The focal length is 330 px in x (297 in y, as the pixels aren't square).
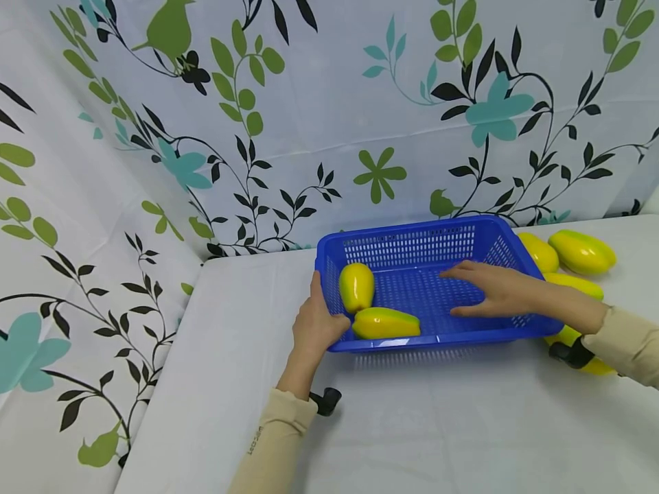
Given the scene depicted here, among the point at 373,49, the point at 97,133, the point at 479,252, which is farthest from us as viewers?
the point at 479,252

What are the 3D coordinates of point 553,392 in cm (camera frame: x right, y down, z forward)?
(31.9, 23.1, 47.7)

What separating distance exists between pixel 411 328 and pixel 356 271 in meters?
0.15

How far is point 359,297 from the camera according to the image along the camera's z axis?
0.59 metres

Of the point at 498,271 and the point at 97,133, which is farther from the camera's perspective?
the point at 97,133

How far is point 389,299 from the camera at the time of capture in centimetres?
64.1

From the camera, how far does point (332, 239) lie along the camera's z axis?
64.5 cm

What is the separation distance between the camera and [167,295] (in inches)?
26.44

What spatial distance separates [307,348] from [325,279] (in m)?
0.16

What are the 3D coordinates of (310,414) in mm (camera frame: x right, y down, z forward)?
(-24, 226, 403)

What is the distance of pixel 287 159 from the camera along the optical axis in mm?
617

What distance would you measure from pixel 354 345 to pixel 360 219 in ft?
1.12

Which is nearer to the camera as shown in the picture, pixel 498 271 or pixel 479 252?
pixel 498 271

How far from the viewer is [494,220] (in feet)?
1.98

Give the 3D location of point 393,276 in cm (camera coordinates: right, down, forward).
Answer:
(12.9, 6.7, 67.2)

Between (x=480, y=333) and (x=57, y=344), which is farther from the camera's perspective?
(x=480, y=333)

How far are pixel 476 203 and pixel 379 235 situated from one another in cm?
22.9

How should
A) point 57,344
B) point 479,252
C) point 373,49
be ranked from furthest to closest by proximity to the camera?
point 479,252, point 373,49, point 57,344

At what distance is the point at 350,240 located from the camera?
25.82 inches

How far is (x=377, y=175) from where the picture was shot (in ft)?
2.13

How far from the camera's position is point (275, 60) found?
49.3 cm

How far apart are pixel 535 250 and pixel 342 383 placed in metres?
0.43

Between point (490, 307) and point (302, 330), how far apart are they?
25.8 centimetres
